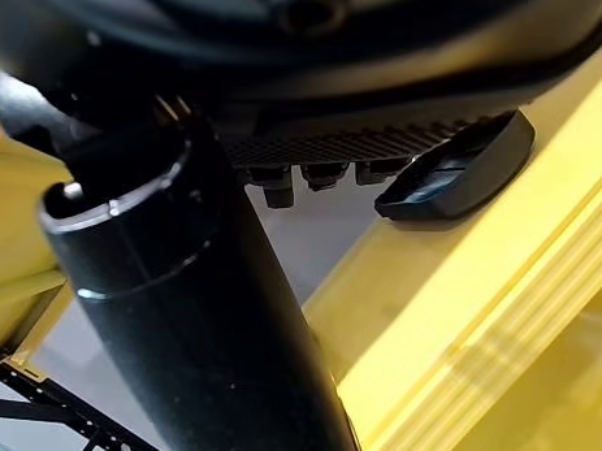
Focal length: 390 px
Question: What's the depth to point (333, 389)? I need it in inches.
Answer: Its depth is about 3.2 inches.

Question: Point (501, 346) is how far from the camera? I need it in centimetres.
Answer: 27.6 centimetres, roughly.

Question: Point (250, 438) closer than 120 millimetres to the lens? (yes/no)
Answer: yes

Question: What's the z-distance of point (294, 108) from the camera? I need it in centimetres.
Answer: 6.0 centimetres.

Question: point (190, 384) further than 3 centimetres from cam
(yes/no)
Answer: yes

